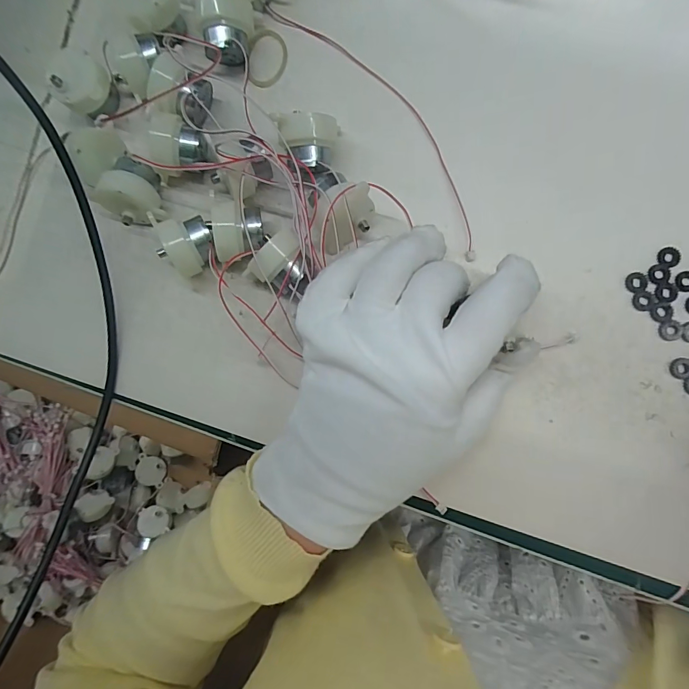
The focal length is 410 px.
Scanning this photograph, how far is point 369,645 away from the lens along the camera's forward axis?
0.178 m

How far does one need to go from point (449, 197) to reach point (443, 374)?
0.111 metres

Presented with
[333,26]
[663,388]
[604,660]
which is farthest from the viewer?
[333,26]

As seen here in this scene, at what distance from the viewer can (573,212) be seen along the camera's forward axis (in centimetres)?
22.0

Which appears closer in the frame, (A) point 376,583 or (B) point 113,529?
(A) point 376,583

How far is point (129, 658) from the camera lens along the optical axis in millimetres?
224

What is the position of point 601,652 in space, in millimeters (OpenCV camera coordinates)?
(122, 147, 193)

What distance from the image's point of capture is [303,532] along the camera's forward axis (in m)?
0.187

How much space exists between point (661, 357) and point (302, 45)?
26.8 cm

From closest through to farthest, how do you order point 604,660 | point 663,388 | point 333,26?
point 604,660
point 663,388
point 333,26

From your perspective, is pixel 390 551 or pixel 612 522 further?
pixel 390 551

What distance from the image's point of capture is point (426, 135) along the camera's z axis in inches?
9.02

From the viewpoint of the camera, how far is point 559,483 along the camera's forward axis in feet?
0.701

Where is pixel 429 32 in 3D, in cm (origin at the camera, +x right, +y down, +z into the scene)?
(4.8, -17.8, 23.2)

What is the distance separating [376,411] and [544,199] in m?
0.152

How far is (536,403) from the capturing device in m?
0.217

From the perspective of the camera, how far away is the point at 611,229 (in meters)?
0.216

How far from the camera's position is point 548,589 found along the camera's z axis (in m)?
0.231

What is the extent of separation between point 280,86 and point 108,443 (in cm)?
41.4

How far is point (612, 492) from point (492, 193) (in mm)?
173

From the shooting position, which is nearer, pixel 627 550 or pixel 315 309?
pixel 315 309

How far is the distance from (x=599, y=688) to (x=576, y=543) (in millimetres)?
59

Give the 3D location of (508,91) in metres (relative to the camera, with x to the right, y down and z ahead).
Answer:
(0.091, -0.141, 0.225)
